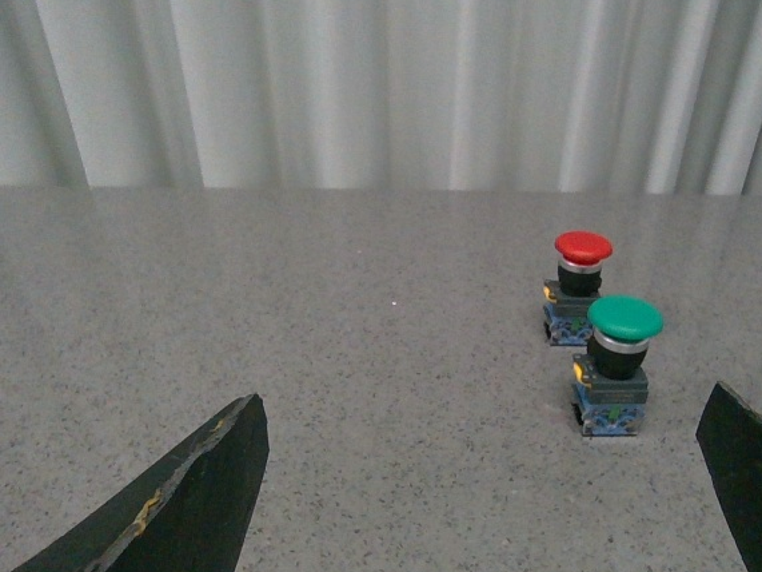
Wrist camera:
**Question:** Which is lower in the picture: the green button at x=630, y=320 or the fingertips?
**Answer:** the fingertips

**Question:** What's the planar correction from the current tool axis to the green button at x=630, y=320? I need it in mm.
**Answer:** right 97 millimeters and down 80 millimeters

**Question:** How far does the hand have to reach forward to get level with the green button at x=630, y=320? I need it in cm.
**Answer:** 15.5 centimeters

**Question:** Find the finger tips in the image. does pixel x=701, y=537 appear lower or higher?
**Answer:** lower

